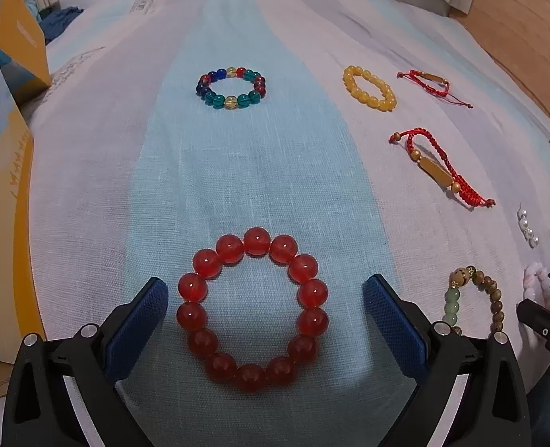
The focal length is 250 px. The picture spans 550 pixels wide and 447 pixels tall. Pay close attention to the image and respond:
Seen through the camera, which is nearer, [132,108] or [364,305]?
[364,305]

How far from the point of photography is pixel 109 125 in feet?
0.505

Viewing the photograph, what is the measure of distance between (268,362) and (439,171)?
0.164 metres

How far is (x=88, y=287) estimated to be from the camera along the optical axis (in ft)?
0.315

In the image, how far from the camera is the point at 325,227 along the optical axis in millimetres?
126

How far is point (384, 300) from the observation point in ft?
0.297

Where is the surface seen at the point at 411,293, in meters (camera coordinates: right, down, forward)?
(0.072, 0.037, 0.111)

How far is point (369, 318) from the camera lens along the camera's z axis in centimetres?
10.5

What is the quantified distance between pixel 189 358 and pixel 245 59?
0.271 metres

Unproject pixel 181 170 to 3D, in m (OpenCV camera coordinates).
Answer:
(-0.056, -0.032, 0.136)

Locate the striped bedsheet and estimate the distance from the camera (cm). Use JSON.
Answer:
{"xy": [268, 159], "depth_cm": 14.5}

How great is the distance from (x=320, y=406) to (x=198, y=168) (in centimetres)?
14.2

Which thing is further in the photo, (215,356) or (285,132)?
(285,132)

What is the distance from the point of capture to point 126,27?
0.363 m

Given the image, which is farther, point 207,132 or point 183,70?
point 183,70

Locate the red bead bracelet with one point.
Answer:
[252, 308]

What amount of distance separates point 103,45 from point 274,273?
1.770ft

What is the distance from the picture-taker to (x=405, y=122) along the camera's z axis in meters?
0.182

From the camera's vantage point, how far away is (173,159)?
0.140 meters
